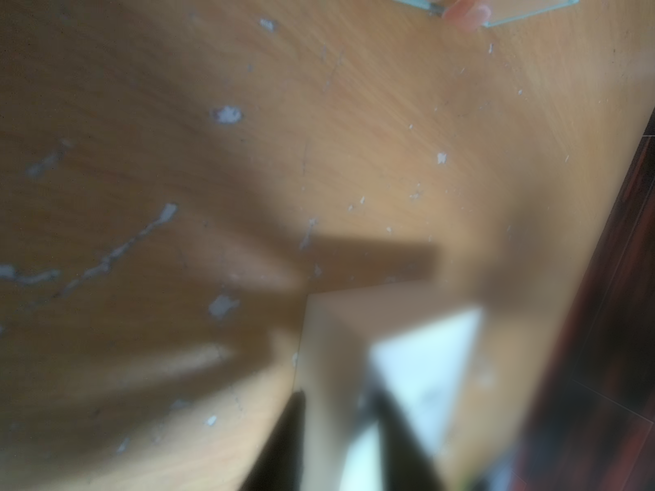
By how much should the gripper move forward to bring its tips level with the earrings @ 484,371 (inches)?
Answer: 5.5 in
